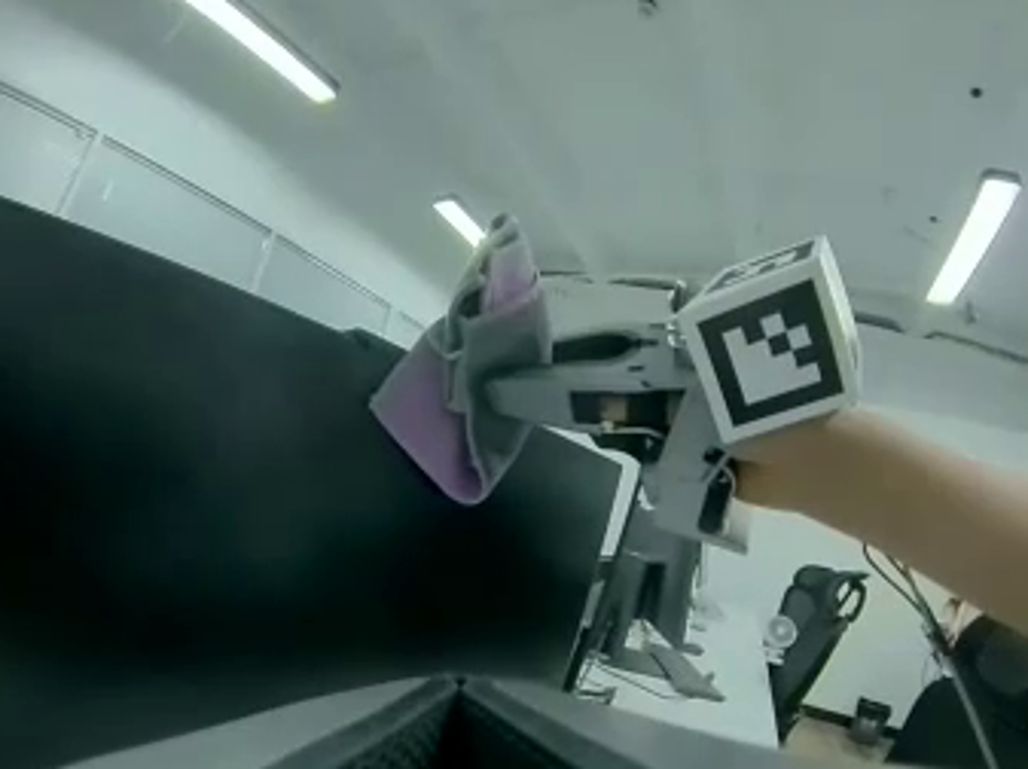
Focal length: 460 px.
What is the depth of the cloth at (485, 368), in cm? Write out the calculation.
Actual size: about 12.9 cm
Opposite edges: (419, 465), (542, 287)
Apparent size = sqrt((542 - 419)^2 + (465 - 287)^2) = 216 px
Depth = focal length * actual size / apparent size = 460 * 12.9 / 216 = 27.5 cm
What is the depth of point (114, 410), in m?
0.174
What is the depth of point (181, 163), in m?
2.178
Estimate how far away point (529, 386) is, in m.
0.253
